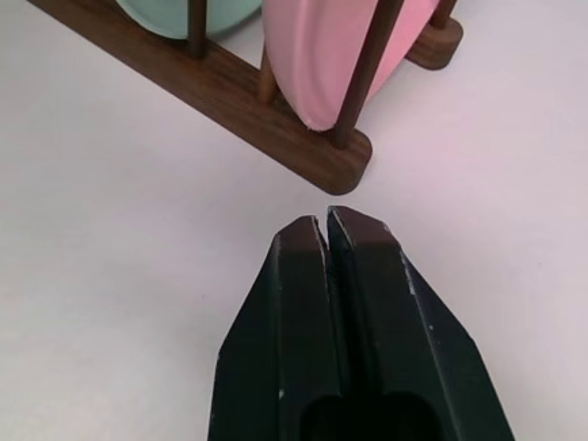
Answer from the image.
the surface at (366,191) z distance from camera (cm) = 22.5
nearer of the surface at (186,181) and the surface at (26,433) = surface at (26,433)
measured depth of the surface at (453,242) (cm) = 21.7
